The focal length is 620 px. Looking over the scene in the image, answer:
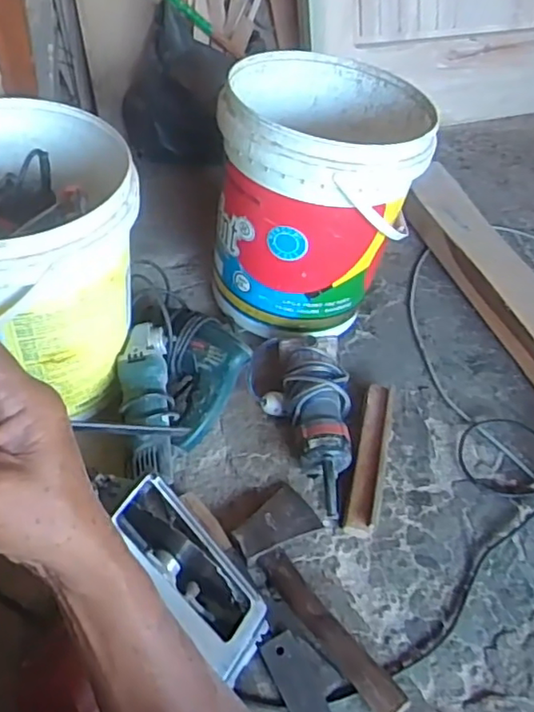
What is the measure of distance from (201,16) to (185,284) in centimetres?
59.7

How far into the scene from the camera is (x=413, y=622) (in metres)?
0.79

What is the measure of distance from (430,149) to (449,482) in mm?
471

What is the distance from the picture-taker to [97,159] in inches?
32.50

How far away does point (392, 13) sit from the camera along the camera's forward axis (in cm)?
138.0

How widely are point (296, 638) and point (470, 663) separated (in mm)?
212

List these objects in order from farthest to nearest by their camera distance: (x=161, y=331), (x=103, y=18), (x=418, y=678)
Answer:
(x=103, y=18)
(x=161, y=331)
(x=418, y=678)

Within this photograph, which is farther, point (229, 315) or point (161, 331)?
point (229, 315)

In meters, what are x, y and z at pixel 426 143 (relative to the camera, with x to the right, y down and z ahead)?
(0.210, -0.281, 0.810)

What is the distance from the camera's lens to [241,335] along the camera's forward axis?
3.391 feet

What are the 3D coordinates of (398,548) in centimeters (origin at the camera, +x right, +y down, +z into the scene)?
(17.4, 25.4, 84.6)

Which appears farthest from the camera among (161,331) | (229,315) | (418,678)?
(229,315)

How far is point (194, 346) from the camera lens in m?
0.92

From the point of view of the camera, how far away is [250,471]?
89.2 centimetres

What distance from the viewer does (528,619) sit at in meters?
0.80

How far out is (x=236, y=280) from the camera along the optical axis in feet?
3.21

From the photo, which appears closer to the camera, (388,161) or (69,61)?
(388,161)

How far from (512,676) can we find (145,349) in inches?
24.00

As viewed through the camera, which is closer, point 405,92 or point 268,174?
point 268,174

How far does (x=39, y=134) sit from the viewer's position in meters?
0.81

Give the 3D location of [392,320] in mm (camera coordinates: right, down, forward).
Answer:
(223, -64, 1106)

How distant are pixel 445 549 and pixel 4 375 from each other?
0.70 metres

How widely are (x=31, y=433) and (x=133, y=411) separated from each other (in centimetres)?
53.7
